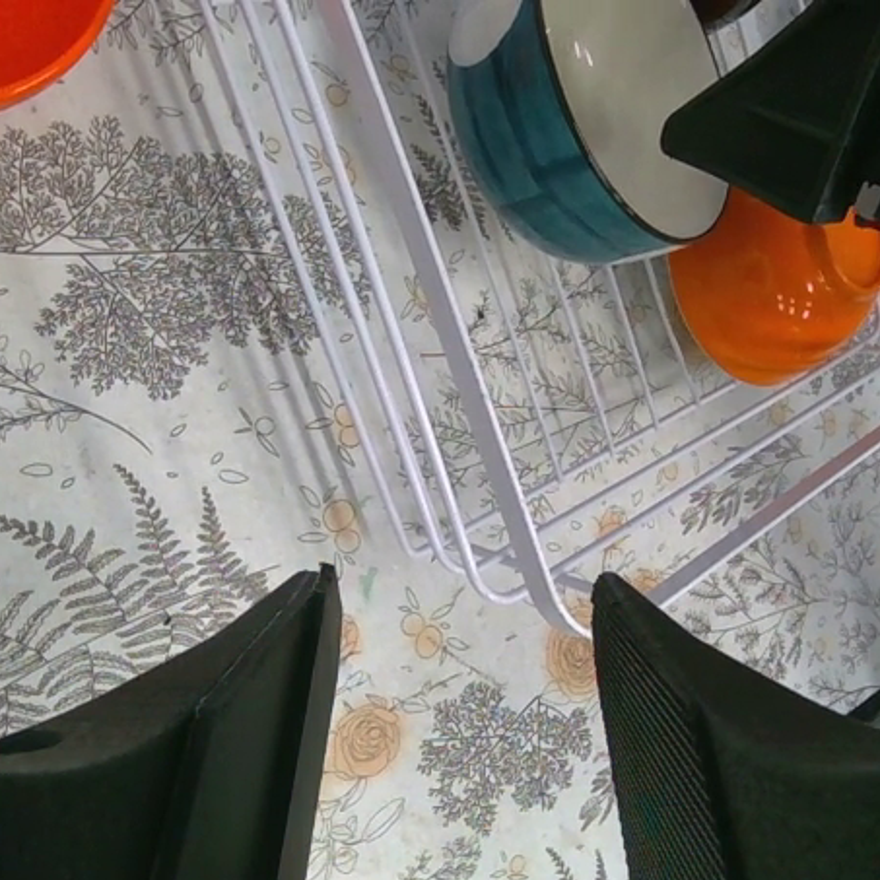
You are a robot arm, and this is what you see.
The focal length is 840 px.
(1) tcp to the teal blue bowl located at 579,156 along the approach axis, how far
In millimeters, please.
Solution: Ignoring sideways offset, the teal blue bowl located at 579,156 is ahead of the fingertips along the gripper's axis by 147 mm.
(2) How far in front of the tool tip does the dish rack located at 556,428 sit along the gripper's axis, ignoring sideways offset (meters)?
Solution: The axial distance from the jaws to the dish rack located at 556,428 is 0.167 m.
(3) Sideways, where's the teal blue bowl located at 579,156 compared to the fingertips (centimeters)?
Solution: The lateral offset of the teal blue bowl located at 579,156 from the gripper fingertips is 3.4 cm right.
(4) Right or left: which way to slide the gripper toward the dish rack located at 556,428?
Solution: To line up with the dish rack located at 556,428, the gripper must shift right.
